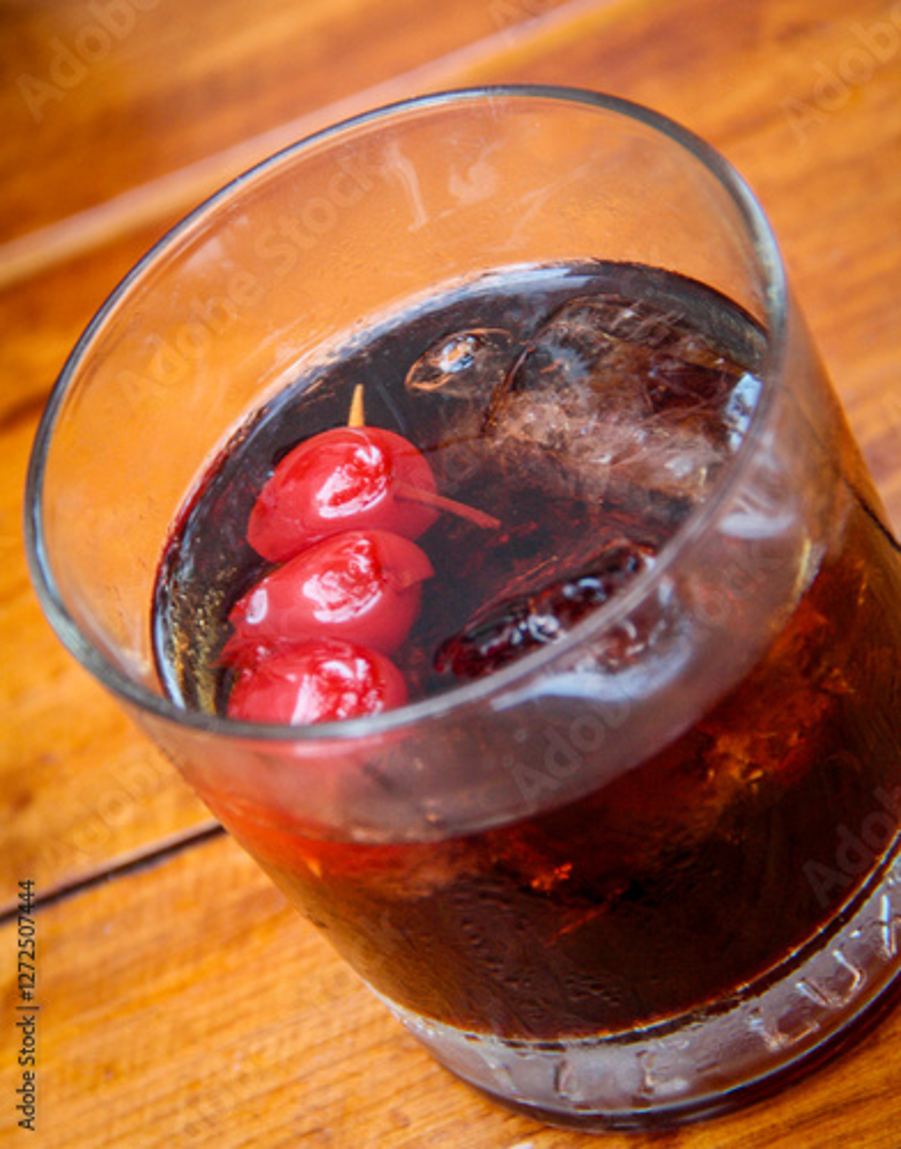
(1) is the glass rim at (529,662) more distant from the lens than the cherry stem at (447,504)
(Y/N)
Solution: N
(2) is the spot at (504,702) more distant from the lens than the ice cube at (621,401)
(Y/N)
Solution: N
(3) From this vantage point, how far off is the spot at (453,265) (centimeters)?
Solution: Approximately 28.8 cm.
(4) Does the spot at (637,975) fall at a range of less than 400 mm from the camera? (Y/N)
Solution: Y
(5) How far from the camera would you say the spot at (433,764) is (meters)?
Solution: 0.215 m or so.
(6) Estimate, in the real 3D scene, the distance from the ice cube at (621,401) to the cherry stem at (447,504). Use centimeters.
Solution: roughly 2.4 cm
